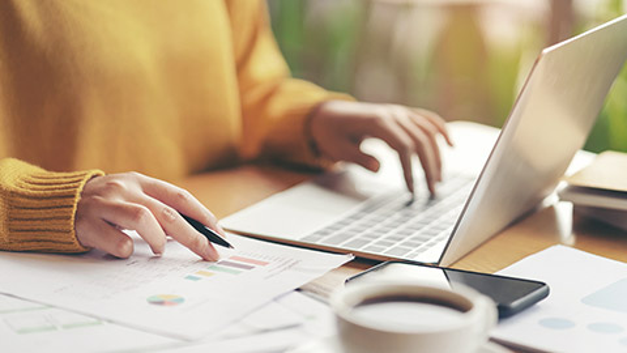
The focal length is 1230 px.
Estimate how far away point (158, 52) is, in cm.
132.8
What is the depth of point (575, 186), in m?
1.11
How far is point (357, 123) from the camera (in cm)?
132.1
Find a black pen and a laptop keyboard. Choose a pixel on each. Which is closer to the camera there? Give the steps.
Black pen: pixel (207, 232), depth ~ 98.1 cm
Laptop keyboard: pixel (399, 221), depth ~ 111.4 cm
Compare the depths: 98.1 < 111.4
Closer to the camera: black pen
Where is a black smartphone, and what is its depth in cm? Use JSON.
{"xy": [448, 277], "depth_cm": 92.2}
